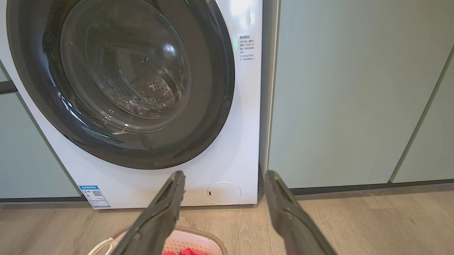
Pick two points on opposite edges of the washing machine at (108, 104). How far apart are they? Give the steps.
True size ≈ 60.0 cm
Edges: (25, 104), (259, 104)
Size in the image = 259 − 25 = 234 px
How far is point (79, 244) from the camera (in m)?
0.643
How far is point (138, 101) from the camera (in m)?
0.508
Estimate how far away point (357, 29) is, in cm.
40.8
